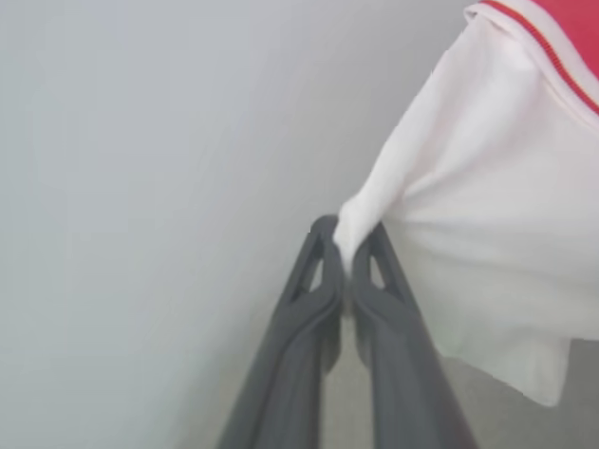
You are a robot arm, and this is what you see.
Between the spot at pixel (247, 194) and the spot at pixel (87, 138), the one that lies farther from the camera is the spot at pixel (247, 194).
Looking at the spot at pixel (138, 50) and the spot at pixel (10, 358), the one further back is the spot at pixel (10, 358).
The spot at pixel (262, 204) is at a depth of 21.9 inches.
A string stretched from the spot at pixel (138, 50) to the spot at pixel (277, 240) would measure 10.8 inches.
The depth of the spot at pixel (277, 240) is 23.6 inches.
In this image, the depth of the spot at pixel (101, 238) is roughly 20.6 inches.
